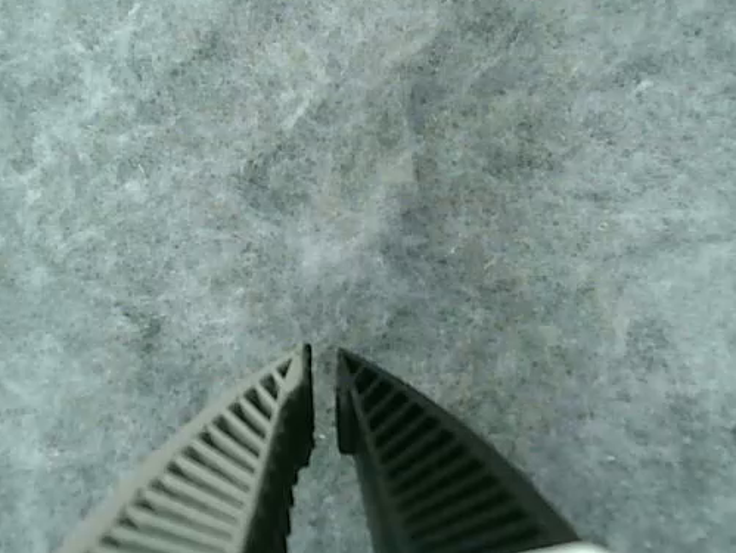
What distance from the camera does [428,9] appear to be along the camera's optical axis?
15.9 centimetres

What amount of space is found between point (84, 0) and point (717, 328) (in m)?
0.16

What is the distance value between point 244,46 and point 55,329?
0.08 meters

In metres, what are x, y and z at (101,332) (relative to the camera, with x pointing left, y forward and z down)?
(0.057, 0.143, 0.012)

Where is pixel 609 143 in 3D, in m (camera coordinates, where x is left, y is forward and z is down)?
(-0.055, 0.150, -0.030)

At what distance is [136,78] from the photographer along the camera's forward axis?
156 mm

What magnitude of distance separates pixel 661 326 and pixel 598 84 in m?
0.06

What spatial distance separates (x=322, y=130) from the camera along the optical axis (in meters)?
0.15

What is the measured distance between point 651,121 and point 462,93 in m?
0.04

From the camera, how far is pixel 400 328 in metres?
0.14

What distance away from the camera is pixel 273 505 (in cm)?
9.9

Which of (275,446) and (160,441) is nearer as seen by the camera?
(275,446)

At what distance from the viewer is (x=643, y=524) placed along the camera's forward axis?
0.13 metres

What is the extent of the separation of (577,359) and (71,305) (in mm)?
109

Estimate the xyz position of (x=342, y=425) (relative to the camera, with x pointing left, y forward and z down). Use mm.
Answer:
(4, 116, 26)

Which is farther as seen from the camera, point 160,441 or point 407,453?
point 160,441

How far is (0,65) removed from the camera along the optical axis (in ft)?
0.52

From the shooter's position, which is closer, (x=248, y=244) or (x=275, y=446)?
(x=275, y=446)

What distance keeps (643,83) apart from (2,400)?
157 millimetres

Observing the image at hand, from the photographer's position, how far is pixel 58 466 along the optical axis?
13.7 cm

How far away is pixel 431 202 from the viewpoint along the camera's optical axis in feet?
0.49
